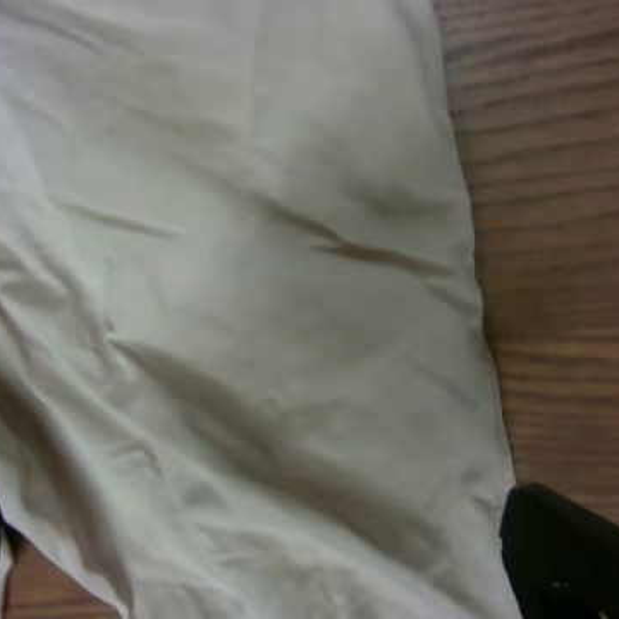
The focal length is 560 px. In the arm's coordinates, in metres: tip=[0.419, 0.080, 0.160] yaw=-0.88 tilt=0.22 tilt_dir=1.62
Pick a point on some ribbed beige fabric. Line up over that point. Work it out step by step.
Ribbed beige fabric: pixel (195, 363)
Going straight down, the gripper lands at: (317, 277)
Error right in the picture ≈ -0.059 m
Error up in the picture ≈ -0.047 m
Picture right, in the arm's axes = (cos(yaw), sin(yaw)) = (cos(-0.88), sin(-0.88)) = (0.637, -0.771)
Picture up, in the arm's axes = (-sin(yaw), cos(yaw)) = (0.771, 0.637)
Move = error right × picture right + error up × picture up = -0.059 × (0.637, -0.771) + (-0.047) × (0.771, 0.637) = (-0.074, 0.016) m
New position = tip + move = (0.419, 0.080) + (-0.074, 0.016) = (0.345, 0.096) m
Distance to move = √((-0.074)² + 0.016²) = 0.076 m
Lined up already (within 0.02 m)? 0.076 ≥ 0.02, so no
